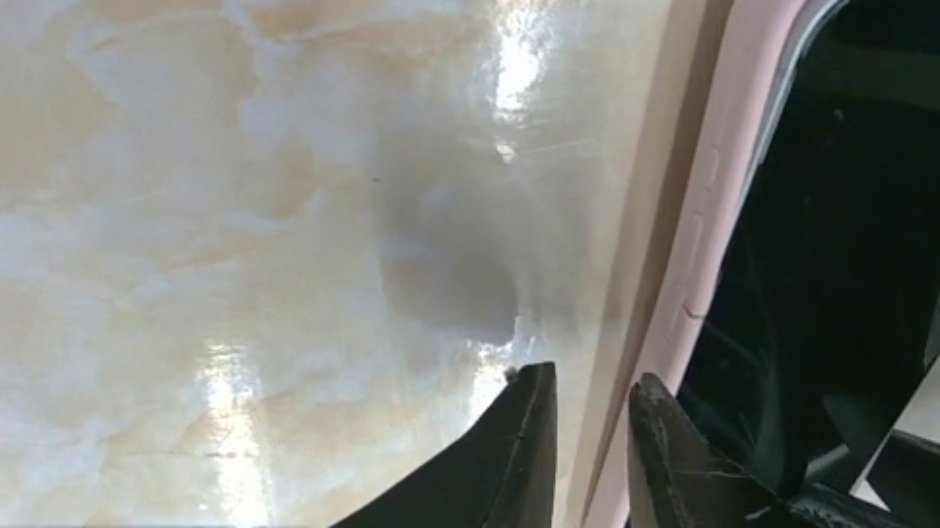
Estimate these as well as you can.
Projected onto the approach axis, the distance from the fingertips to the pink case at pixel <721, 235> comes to 14 millimeters.
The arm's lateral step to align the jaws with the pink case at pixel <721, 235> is 22 millimeters right.
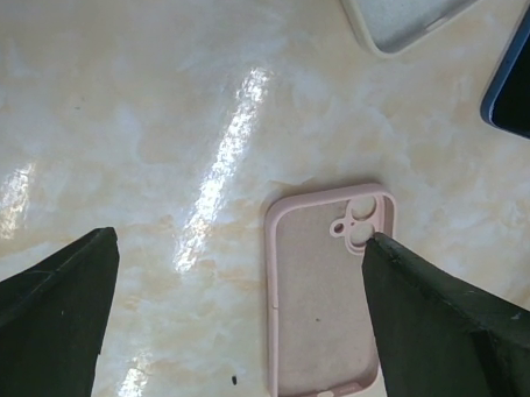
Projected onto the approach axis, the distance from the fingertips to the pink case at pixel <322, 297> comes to 62 millimeters.
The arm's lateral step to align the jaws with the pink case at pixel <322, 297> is 52 millimeters right.
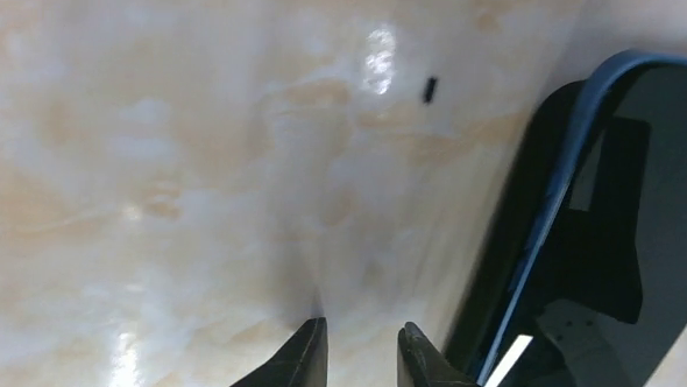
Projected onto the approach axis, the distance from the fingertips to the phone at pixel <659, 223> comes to 21 millimeters.
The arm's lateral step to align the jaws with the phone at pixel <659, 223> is 86 millimeters right.
